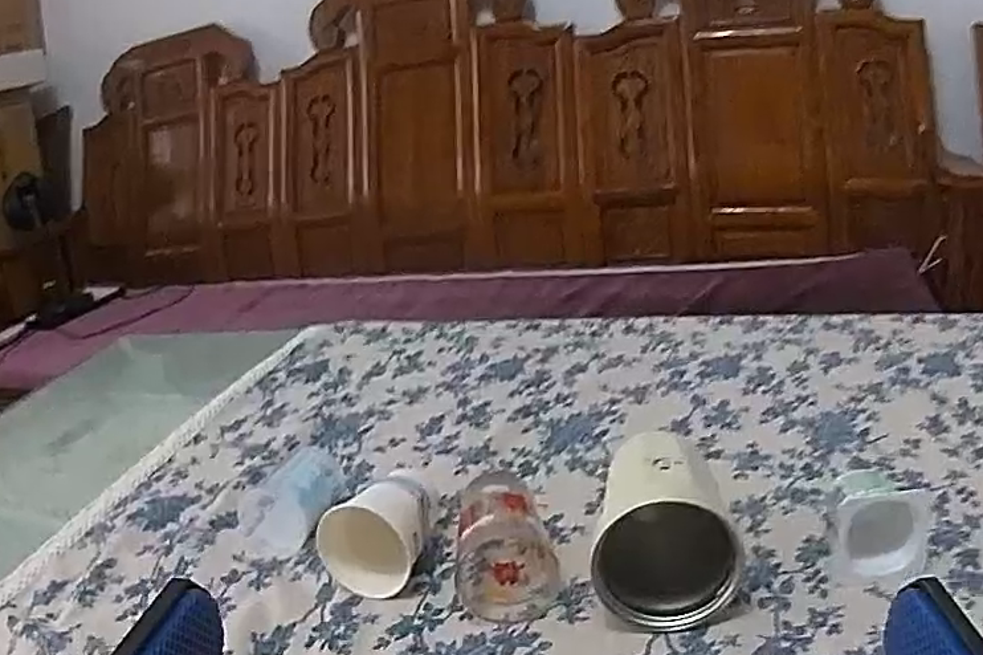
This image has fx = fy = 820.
What's the actual width across the white paper cup at pixel (x=371, y=536)? Give it in centimeters. Leave out the unit.
8.5
Depth estimate for the white paper cup at pixel (x=371, y=536), please. Give it in centimeters. Leave out the unit.
53.0
